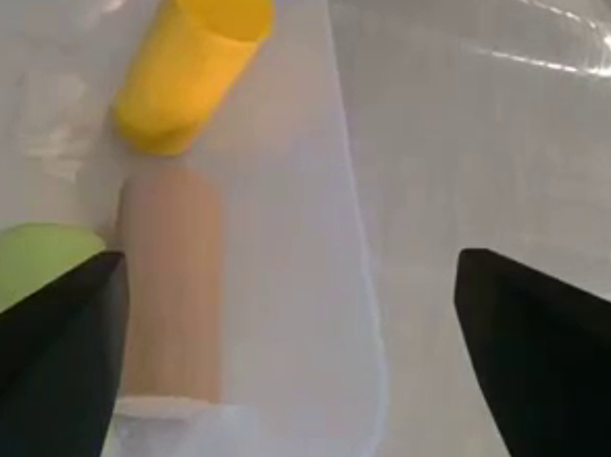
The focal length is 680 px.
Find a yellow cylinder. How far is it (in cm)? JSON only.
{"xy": [190, 53], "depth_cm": 18.0}
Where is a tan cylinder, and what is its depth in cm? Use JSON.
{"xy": [169, 289], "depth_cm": 17.0}
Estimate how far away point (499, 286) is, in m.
0.091
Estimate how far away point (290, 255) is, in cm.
22.7
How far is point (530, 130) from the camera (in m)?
0.300
